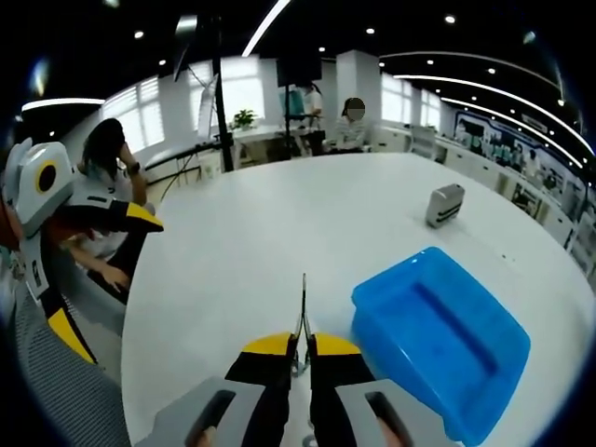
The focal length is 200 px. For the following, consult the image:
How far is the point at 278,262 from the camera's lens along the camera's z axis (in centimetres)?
24.7

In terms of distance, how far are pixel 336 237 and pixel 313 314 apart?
0.131 metres

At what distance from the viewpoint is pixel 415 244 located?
0.263 meters

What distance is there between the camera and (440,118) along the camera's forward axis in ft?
13.713

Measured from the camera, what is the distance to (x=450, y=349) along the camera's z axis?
4.98 inches

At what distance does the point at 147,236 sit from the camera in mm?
311

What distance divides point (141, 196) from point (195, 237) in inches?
26.75

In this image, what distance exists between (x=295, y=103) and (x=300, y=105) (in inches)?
1.92

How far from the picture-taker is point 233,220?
33.7 centimetres

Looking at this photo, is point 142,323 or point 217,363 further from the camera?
point 142,323

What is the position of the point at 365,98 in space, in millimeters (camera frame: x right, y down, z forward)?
(1325, -2858, 3110)

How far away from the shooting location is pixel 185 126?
10.129 ft

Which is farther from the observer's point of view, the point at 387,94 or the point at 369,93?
the point at 387,94

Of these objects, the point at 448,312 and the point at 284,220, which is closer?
the point at 448,312

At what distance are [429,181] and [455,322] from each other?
51.3cm

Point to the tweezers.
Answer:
(304, 307)

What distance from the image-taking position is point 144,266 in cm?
23.9

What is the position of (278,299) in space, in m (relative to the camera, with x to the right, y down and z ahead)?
(-0.023, 0.064, 0.200)
